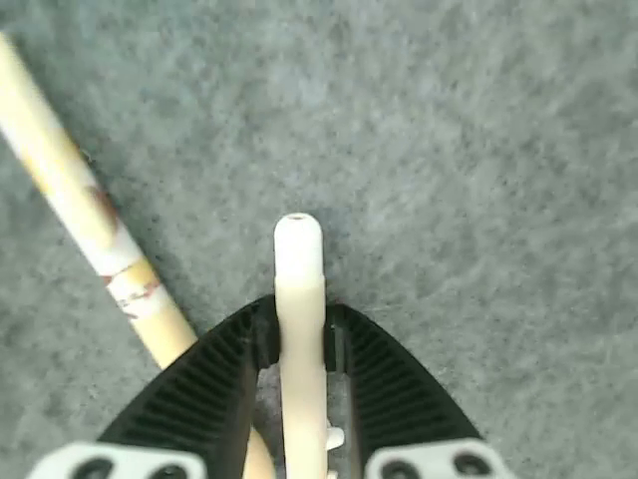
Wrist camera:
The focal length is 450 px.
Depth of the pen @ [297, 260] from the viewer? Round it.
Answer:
11 centimeters
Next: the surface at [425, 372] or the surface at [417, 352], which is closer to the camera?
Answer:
the surface at [425, 372]
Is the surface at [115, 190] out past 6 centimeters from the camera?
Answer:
yes
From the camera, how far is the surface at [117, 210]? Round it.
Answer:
11 centimeters
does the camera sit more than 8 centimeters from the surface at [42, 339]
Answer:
yes
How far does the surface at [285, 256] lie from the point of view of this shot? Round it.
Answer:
11 centimeters
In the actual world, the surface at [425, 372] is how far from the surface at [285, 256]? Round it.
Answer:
4 centimeters
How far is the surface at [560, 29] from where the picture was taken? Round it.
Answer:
10 centimeters
